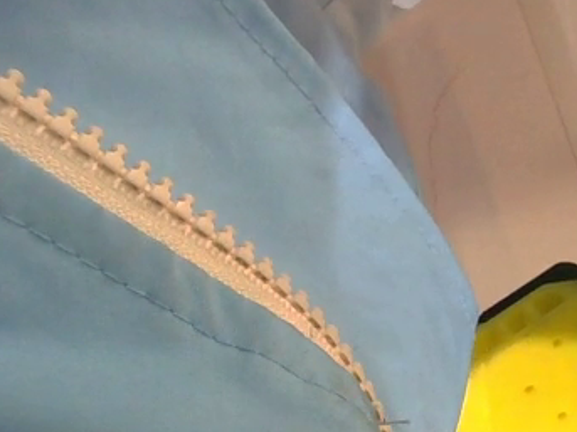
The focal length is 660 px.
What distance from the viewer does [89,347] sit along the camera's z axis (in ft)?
0.26

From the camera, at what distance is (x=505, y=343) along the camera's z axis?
0.20m

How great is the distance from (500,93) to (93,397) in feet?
1.73

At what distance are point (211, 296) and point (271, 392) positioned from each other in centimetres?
1.4

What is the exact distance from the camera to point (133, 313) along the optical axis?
0.08 m

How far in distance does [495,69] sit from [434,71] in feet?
0.39

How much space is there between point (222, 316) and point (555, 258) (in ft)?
1.63

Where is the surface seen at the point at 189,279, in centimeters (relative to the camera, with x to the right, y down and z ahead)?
(-1.2, 0.8, 8.0)

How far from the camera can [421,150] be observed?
1.341 feet

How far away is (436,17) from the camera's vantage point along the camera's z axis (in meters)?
0.50

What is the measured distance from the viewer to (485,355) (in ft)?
0.65

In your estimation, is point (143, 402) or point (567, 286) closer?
point (143, 402)

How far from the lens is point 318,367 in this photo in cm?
8.5

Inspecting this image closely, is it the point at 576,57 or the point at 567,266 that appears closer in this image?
the point at 567,266

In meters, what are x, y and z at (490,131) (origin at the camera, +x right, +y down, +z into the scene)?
(0.157, -0.066, 0.505)

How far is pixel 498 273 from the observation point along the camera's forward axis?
1.431ft

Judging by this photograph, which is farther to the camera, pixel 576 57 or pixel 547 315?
pixel 576 57

